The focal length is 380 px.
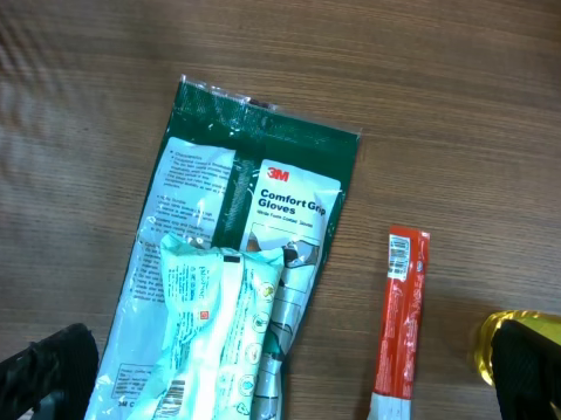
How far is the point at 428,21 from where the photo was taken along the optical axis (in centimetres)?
31.5

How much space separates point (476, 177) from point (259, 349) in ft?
0.710

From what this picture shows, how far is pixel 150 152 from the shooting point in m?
0.284

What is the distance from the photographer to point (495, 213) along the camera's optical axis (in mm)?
300

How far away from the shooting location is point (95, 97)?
0.938ft

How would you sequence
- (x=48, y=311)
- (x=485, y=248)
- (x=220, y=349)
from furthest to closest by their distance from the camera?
(x=485, y=248) > (x=48, y=311) > (x=220, y=349)

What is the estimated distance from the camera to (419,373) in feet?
0.922

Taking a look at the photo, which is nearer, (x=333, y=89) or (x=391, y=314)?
(x=391, y=314)

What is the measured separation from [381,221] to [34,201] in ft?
0.830

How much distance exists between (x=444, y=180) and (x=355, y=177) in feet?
0.241

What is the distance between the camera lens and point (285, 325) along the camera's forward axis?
25.7cm

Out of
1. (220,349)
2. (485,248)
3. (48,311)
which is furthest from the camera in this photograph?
(485,248)

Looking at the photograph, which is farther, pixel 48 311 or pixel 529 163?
pixel 529 163

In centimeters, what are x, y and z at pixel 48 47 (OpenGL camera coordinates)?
(-17.2, 12.1, -28.8)

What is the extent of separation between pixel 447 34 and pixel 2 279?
1.278ft

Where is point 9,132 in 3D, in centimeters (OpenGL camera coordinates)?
(-19.4, 5.6, -27.8)

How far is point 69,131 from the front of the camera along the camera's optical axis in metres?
0.282

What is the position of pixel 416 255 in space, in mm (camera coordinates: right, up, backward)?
(103, -35, -283)

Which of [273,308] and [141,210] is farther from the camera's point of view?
[141,210]

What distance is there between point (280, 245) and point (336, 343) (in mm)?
85

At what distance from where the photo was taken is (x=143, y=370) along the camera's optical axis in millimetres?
249

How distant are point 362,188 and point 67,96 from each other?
0.757 feet

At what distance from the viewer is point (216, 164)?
0.273 m
